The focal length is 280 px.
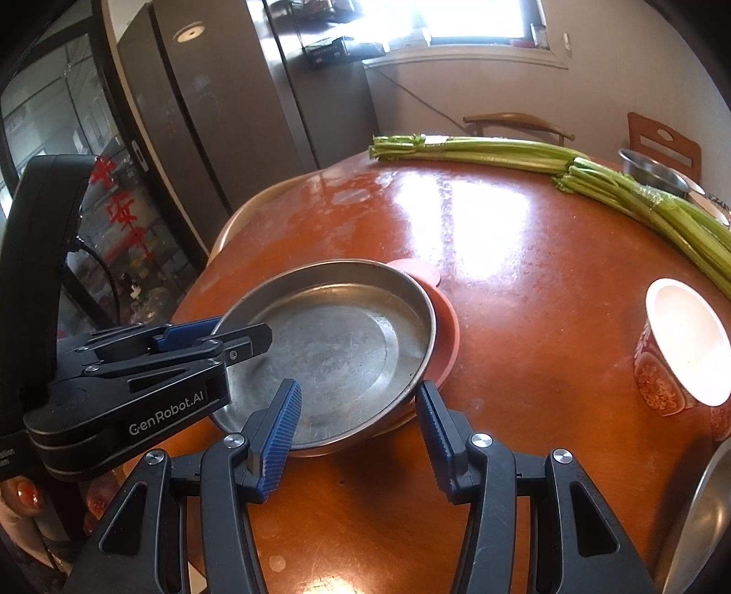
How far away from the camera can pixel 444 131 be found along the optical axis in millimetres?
1070

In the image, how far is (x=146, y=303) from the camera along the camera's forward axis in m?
1.08

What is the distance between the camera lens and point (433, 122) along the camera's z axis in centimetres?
105.6

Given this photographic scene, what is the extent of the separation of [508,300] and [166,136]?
1.45m

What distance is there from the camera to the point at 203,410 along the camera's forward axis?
0.276ft

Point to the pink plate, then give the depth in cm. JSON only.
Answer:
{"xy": [446, 329], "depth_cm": 16.1}

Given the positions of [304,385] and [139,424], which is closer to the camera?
[139,424]

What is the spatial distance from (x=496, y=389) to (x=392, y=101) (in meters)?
1.36

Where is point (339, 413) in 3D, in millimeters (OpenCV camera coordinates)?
(-10, 50, 135)

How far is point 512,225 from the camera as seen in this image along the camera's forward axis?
27.8 centimetres

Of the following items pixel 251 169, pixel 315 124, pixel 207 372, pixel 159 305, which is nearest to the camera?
pixel 207 372

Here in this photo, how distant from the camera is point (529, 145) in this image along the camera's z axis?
34.3 centimetres

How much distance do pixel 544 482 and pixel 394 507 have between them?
10.0 cm

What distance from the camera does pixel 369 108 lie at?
104.0cm

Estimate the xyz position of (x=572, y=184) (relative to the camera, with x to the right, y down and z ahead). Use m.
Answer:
(0.319, -0.193, 0.302)

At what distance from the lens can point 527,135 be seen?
0.89m

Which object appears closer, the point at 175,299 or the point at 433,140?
the point at 433,140

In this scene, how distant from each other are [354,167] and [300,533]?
1.839 ft
